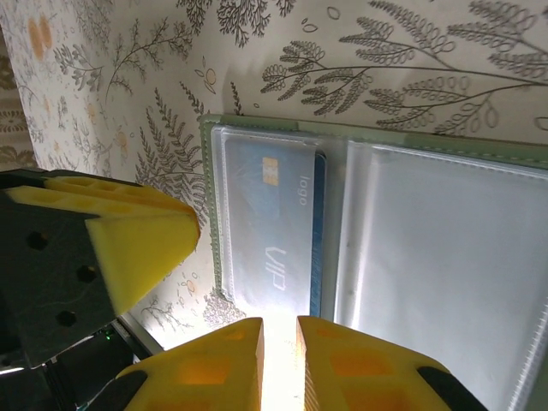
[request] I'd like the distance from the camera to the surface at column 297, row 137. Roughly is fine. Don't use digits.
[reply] one hundred twenty-seven millimetres
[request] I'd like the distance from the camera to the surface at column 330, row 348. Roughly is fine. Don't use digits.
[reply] seventy-one millimetres
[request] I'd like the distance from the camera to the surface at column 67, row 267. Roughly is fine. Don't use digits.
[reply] one hundred eight millimetres
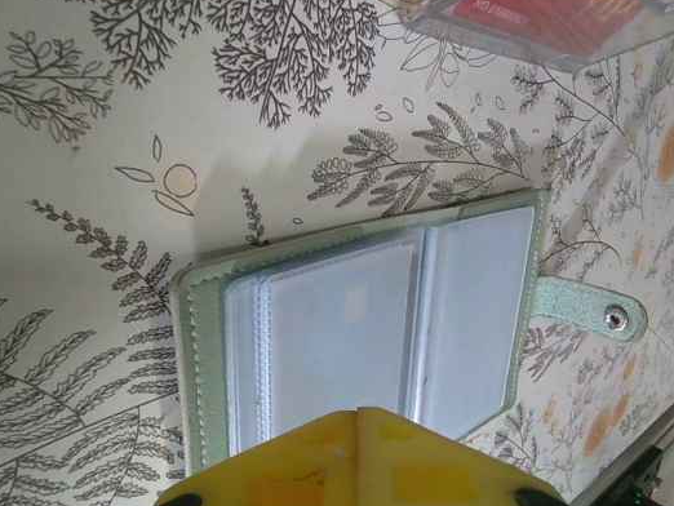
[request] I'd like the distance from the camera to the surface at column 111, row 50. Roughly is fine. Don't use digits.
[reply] ninety-four millimetres
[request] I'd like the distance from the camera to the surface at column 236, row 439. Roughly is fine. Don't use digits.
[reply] one hundred twenty-seven millimetres
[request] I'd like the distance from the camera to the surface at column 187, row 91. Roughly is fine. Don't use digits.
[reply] one hundred five millimetres
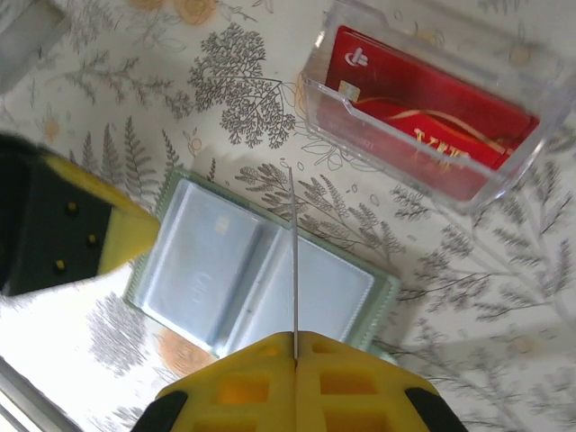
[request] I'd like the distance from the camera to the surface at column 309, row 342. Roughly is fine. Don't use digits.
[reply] eighty-three millimetres
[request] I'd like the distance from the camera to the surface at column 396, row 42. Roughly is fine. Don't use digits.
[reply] one hundred forty-five millimetres
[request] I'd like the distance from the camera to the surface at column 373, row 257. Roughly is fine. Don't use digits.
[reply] two hundred one millimetres
